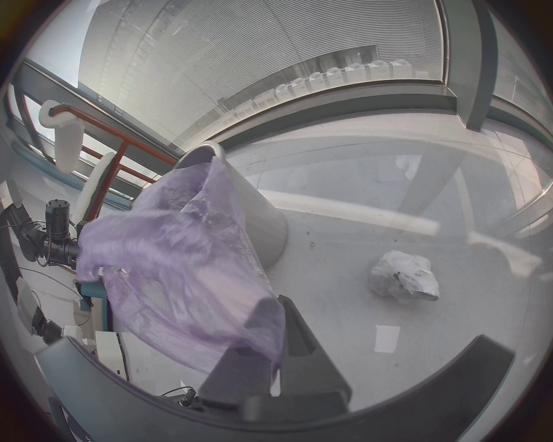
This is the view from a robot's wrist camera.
**Point x=403, y=186: more than 40 centimetres from the lens or not?**
nope

**How far back from the lens is point x=394, y=272? Round it. Don't use digits.**
eighteen centimetres

**How far is point x=316, y=270 from where the picture was taken? Round it. Don't use digits.**
twenty-nine centimetres

**So how far away from us is point x=334, y=239 in this picture? Round it. Don't use digits.**
twenty-nine centimetres

**What's the distance from my viewpoint to point x=336, y=338? Round it. Don't use digits.**
twenty-three centimetres

